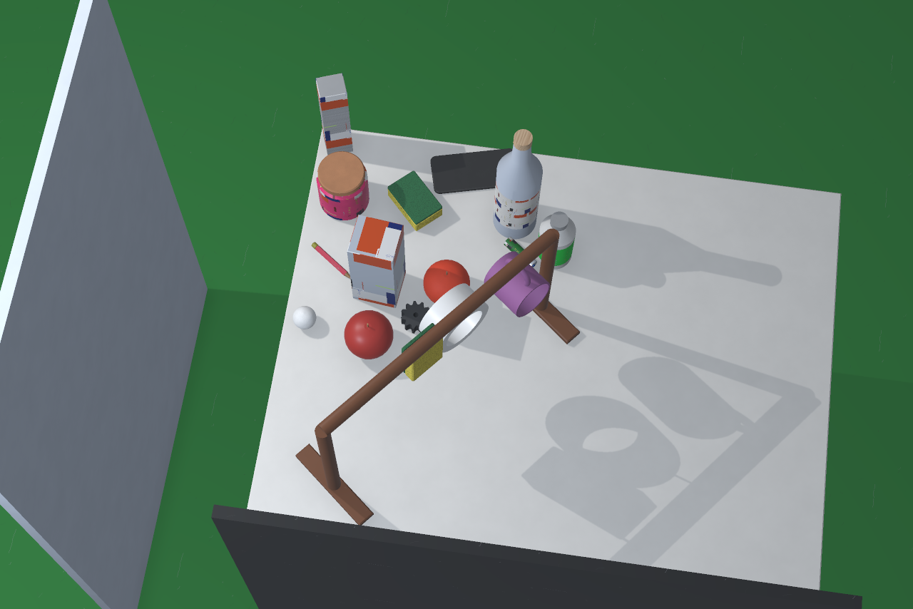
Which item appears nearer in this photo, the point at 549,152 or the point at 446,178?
the point at 446,178

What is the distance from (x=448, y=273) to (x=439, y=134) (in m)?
1.249

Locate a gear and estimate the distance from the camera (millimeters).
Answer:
(413, 316), 2671 millimeters

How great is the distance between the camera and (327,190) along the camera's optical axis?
267.1cm

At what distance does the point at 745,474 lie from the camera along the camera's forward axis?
2.595 m

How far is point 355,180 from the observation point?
267.4cm

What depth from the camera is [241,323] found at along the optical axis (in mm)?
3647

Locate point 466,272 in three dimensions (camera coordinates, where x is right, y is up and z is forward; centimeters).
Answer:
(1.6, 5.5, 266.9)

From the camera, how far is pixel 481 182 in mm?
2785

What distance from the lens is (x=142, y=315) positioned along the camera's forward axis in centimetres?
308.5

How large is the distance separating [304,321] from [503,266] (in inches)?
15.27

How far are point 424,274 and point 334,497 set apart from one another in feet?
1.340

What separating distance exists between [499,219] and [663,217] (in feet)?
0.976

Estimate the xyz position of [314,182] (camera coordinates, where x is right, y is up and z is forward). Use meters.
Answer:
(-0.252, 0.217, 2.791)

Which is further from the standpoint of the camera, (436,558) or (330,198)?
(330,198)

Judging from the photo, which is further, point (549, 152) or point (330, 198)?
point (549, 152)

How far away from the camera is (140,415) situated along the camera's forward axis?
3180mm

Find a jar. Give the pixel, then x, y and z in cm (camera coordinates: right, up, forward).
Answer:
[342,185], at (-19.3, 20.1, 267.0)

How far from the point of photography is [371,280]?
2.613m
